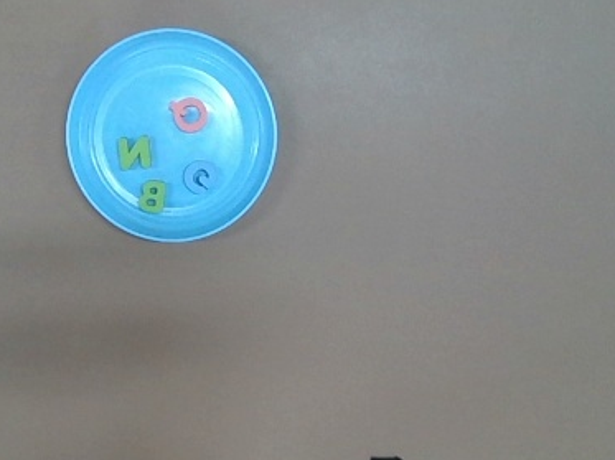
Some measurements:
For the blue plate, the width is 198 millimeters.
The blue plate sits 613 millimeters from the camera.
